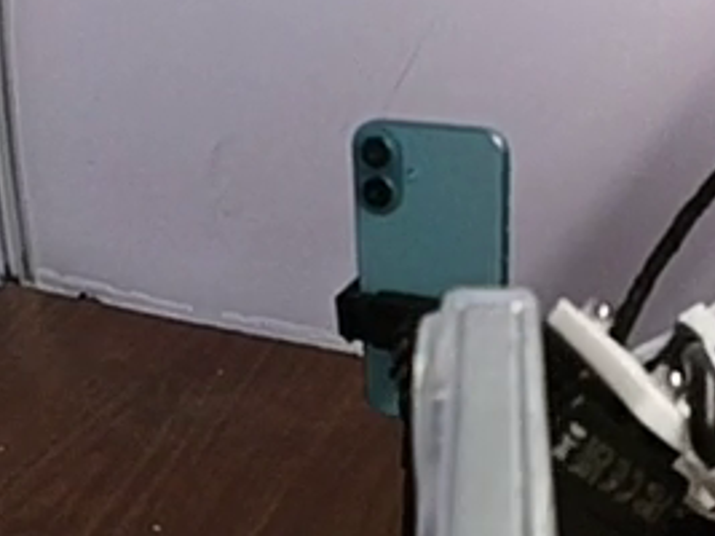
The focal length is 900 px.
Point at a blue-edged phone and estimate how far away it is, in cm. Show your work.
Pixel: (429, 180)
Edges: (427, 293), (431, 124)
Span in the image = √((431 - 427)² + (293 - 124)²) = 169 px
Actual span ≈ 7.6 cm
Depth = focal length · actual span / span in the image = 900 · 7.6 / 169 = 40.5 cm
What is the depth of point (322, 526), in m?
0.552
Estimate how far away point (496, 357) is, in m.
0.088
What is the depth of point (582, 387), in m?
0.147
